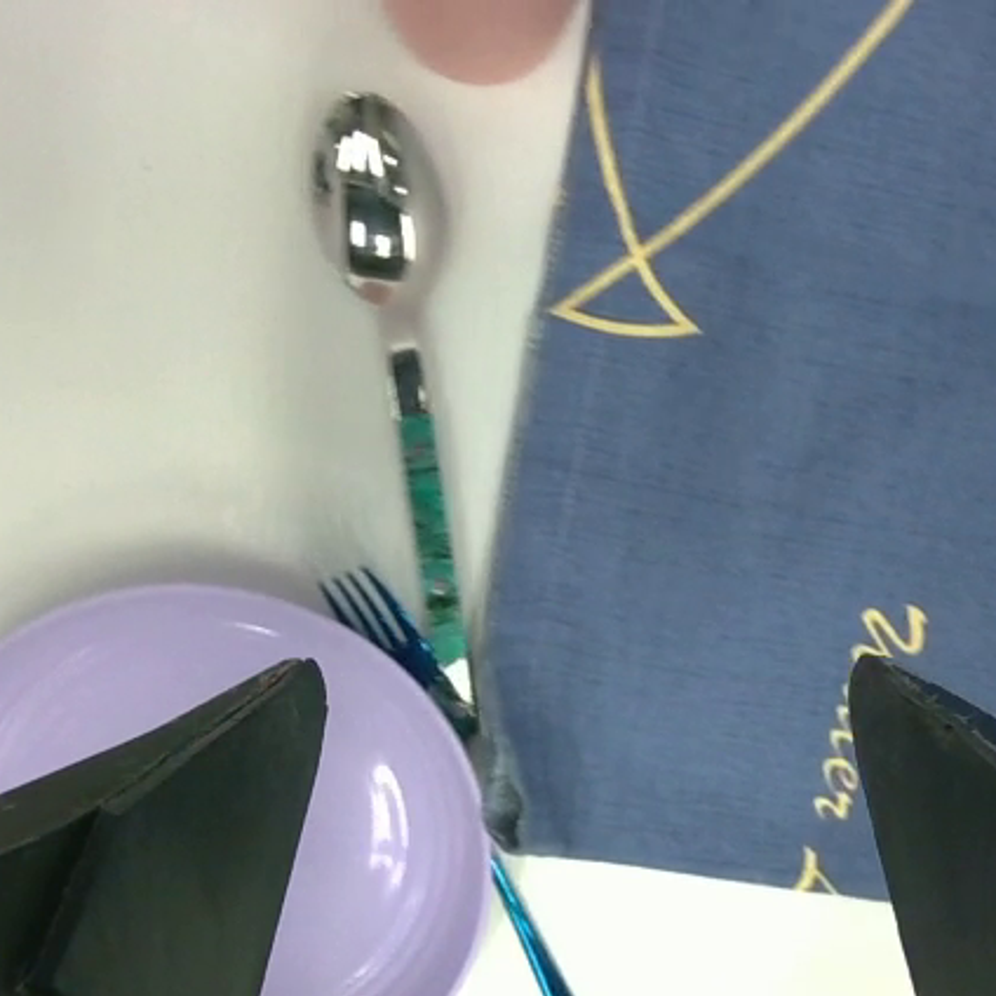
Q: Lateral offset, tool tip to the spoon at (381, 205)?
A: Left 2.5 inches
Q: is the fork at (365, 604) more right than the gripper fingers
A: No
Q: how far is the hand from the blue cloth at (938, 386) at the finger tips
A: 9.1 inches
